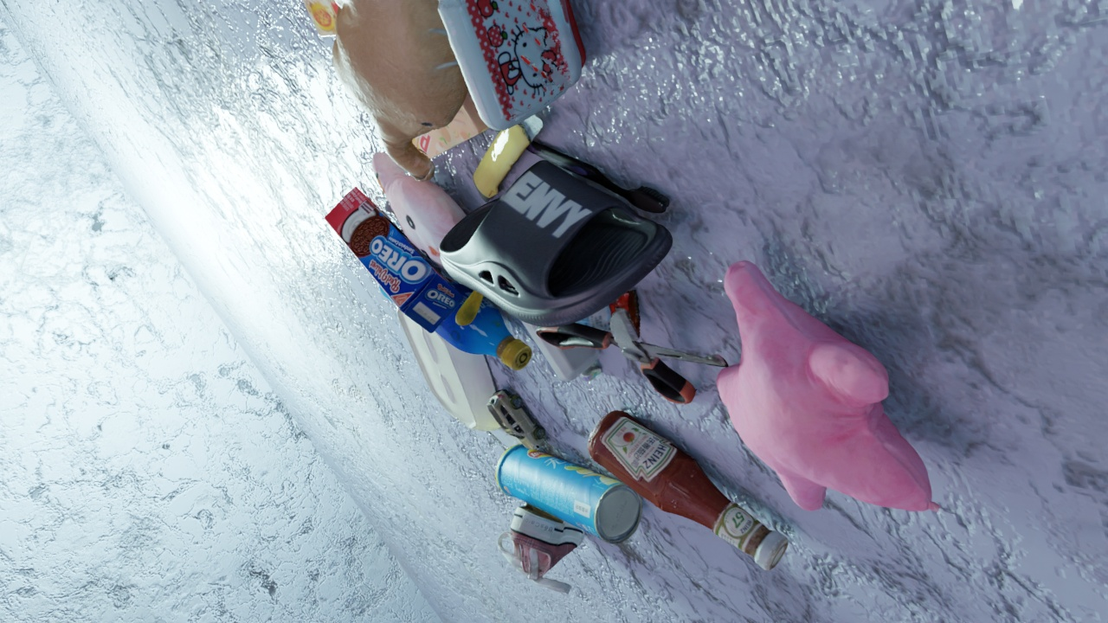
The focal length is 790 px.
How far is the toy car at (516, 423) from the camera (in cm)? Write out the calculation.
Edge pixels: (495, 391), (539, 449)
Actual size across the line of sight ≈ 9.2 cm
Apparent size = √((539 - 495)² + (449 - 391)²) = 73 px
Distance = focal length · actual size / apparent size = 790 · 9.2 / 73 = 99.6 cm
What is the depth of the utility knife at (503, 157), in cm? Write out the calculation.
Edge pixels: (534, 115), (480, 193)
Actual size across the line of sight ≈ 7.9 cm
Apparent size = √((534 - 480)² + (193 - 115)²) = 95 px
Distance = focal length · actual size / apparent size = 790 · 7.9 / 95 = 65.7 cm
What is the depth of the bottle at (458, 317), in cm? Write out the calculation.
Edge pixels: (418, 291), (531, 358)
Actual size across the line of sight ≈ 14.6 cm
Apparent size = √((531 - 418)² + (358 - 291)²) = 131 px
Distance = focal length · actual size / apparent size = 790 · 14.6 / 131 = 88.0 cm
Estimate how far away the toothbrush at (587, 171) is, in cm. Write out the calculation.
Edge pixels: (526, 148), (667, 207)
Actual size across the line of sight ≈ 11.6 cm
Apparent size = √((667 - 526)² + (207 - 148)²) = 153 px
Distance = focal length · actual size / apparent size = 790 · 11.6 / 153 = 59.9 cm
